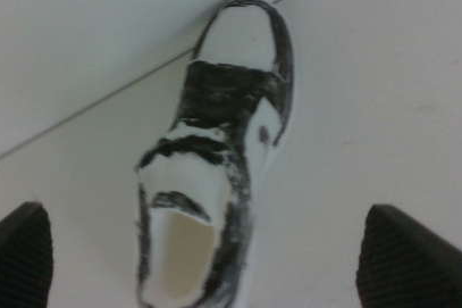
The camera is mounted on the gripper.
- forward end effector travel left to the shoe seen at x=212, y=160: 8.5 cm
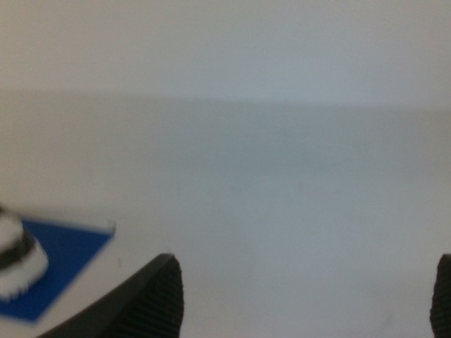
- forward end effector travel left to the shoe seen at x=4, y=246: 16.8 cm
